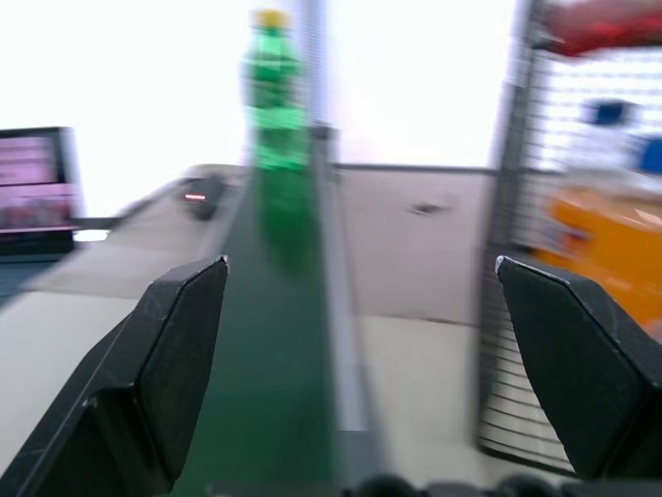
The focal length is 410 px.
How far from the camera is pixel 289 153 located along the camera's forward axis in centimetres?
48.5

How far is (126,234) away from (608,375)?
20.83 inches

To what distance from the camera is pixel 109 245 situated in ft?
1.547

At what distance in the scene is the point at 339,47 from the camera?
2.248ft

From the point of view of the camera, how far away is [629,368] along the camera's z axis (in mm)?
60

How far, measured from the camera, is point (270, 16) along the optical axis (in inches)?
16.67

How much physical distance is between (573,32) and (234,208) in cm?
29.2

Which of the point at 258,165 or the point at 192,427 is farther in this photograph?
the point at 258,165

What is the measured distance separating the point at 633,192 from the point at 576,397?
0.197 meters

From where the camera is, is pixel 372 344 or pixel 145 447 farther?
pixel 372 344

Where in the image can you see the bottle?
(273, 98)

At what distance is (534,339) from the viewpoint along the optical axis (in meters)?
0.086

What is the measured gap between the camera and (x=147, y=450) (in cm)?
6.5

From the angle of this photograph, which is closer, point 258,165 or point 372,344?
point 372,344

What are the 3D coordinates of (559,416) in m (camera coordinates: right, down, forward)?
(0.043, 0.032, 0.077)

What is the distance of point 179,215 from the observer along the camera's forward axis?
1.791 feet

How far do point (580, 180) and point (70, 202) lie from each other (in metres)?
0.776

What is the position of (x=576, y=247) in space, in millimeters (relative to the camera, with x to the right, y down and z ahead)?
(147, -1, 242)
